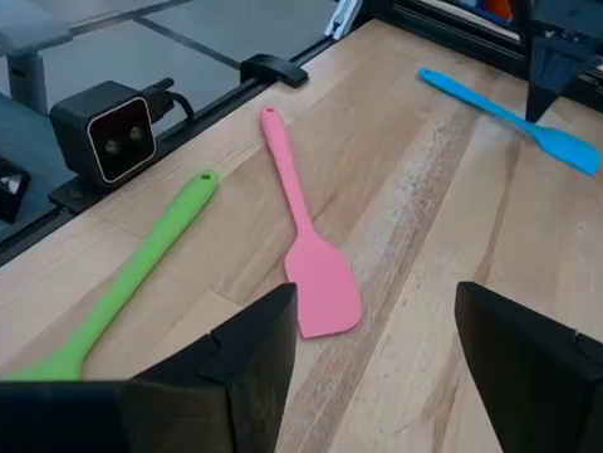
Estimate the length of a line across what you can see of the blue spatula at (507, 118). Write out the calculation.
Real size ≈ 21.1 cm
Edges: (417, 73), (600, 165)
Size in pixels = √((600 − 417)² + (165 − 73)²) = 205 px
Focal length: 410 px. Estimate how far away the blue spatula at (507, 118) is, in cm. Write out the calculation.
Depth = focal length × real size / size in pixels = 410 × 21.1 / 205 = 42.2 cm
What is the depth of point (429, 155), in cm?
35.3
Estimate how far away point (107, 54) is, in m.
1.803
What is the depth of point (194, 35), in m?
2.076
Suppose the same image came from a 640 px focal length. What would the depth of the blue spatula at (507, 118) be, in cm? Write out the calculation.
Depth = focal length × real size / size in pixels = 640 × 21.1 / 205 = 65.9 cm
